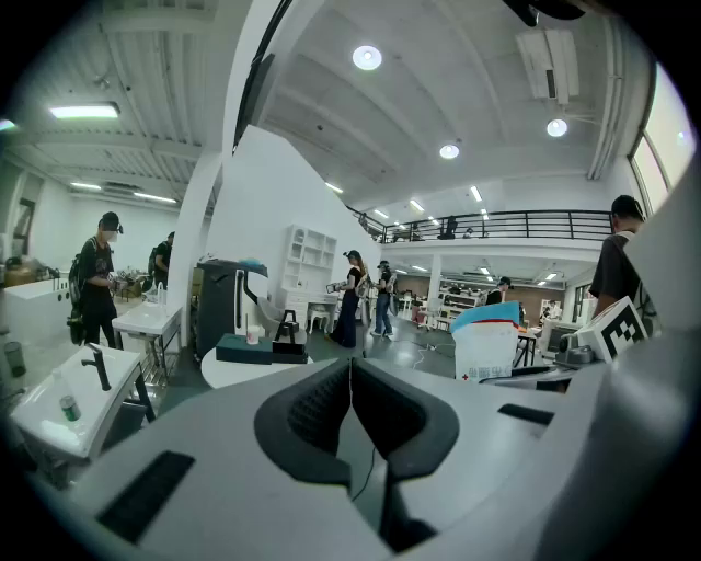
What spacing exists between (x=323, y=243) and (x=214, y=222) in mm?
2084

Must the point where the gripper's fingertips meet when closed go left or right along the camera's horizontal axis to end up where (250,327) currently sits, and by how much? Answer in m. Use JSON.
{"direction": "left", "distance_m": 0.475}

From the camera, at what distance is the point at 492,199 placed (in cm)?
587.6

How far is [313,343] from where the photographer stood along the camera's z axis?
8.661 feet

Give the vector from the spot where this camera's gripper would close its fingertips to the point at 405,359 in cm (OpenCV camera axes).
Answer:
(90.6, 129.5, 238.0)

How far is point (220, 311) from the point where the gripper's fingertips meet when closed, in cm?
178.0

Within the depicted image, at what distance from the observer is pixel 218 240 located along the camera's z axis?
2335mm

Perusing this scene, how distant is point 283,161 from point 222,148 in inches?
63.59

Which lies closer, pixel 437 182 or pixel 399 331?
pixel 399 331

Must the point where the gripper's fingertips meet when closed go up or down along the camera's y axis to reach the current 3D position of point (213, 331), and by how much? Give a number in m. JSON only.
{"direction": "down", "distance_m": 0.468}

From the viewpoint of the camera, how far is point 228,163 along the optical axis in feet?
6.80

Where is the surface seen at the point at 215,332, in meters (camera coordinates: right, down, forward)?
(-1.306, 0.534, 1.318)

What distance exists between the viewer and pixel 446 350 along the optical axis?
3.06m

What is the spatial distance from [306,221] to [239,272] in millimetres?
2168

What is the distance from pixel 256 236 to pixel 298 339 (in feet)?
7.00

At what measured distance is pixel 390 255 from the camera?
22.948 ft

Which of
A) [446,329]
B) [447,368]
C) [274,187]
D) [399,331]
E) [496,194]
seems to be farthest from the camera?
[496,194]

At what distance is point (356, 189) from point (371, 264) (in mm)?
5664

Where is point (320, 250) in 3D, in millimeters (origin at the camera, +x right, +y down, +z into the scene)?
(-614, -571, 3409)

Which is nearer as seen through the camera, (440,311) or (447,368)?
(447,368)

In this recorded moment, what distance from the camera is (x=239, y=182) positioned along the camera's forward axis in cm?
240.6

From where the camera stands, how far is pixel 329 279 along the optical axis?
3.66 meters

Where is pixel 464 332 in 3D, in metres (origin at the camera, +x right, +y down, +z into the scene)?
(0.137, 0.065, 0.170)

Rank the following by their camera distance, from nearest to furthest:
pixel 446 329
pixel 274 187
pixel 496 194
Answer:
pixel 274 187, pixel 446 329, pixel 496 194

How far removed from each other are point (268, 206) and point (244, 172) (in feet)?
2.58

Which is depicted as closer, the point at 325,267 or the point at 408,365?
the point at 408,365

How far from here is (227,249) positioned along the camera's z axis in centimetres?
243.6
